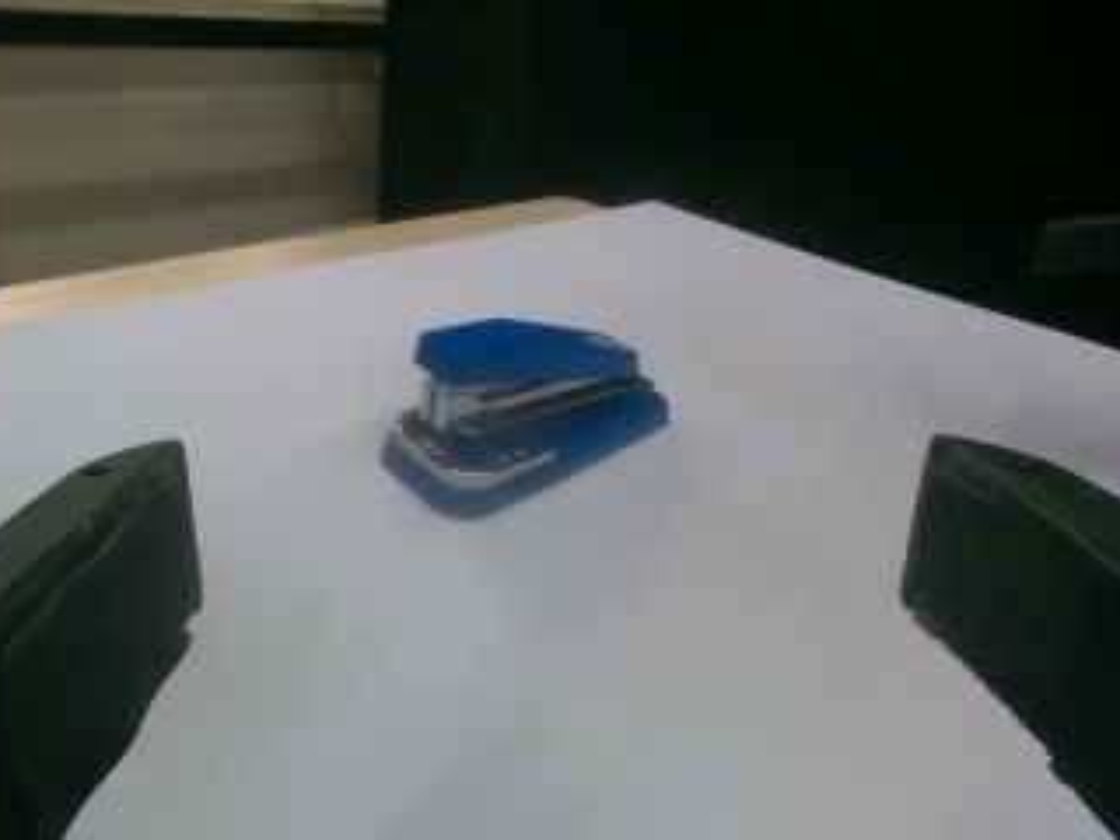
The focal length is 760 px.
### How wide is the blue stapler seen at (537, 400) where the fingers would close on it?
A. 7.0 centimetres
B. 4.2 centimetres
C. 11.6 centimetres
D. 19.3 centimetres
A.

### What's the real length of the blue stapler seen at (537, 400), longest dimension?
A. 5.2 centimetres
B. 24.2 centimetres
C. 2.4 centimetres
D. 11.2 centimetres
D.

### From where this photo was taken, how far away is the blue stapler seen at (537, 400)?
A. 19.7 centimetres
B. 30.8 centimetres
B.

